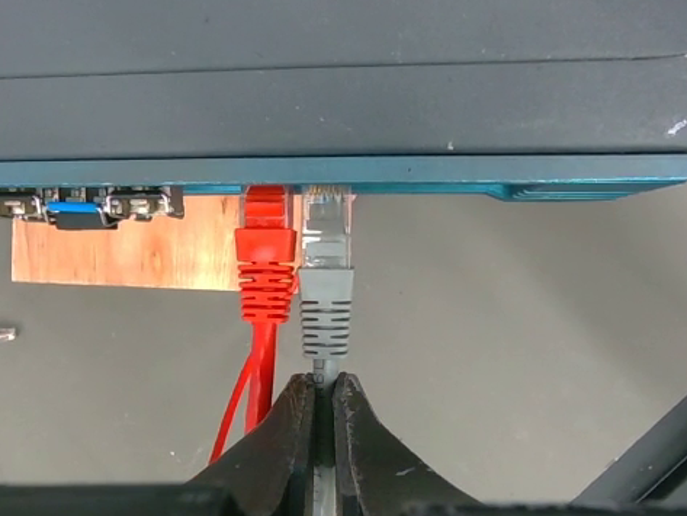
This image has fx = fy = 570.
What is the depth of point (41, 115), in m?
0.110
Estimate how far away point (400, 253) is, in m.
0.402
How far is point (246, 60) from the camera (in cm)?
10.4
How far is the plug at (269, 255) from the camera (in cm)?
13.0
